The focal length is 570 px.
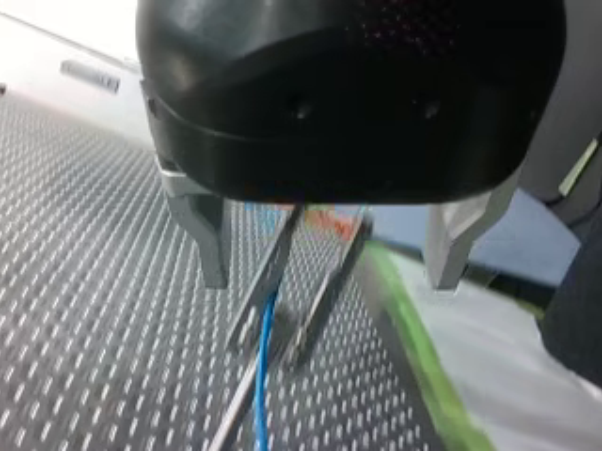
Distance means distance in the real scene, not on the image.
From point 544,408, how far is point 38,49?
3.614 ft

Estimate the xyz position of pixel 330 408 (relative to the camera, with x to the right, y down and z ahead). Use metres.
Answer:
(0.020, 0.128, 0.395)

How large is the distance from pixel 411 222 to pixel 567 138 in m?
0.531

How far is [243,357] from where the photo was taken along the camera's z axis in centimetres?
40.6

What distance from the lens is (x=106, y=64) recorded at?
119.2 centimetres

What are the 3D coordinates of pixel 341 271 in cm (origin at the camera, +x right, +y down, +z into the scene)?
(1.4, 1.6, 20.3)

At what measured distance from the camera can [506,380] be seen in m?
0.599

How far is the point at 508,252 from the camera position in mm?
1014

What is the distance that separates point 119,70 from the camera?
1.199 meters

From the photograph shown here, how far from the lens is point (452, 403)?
0.484m

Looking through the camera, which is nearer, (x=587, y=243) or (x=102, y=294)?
(x=102, y=294)

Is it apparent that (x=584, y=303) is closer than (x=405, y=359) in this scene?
No

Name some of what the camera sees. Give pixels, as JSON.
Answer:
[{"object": "blue cable", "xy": [262, 361]}]

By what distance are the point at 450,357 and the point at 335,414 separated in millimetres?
227

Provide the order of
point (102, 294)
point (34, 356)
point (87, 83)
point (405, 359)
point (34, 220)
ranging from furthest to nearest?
point (87, 83)
point (405, 359)
point (34, 220)
point (102, 294)
point (34, 356)

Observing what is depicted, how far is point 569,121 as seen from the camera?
1.279 metres

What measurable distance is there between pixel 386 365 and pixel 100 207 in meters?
0.304

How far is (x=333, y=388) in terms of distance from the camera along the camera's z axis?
422 millimetres
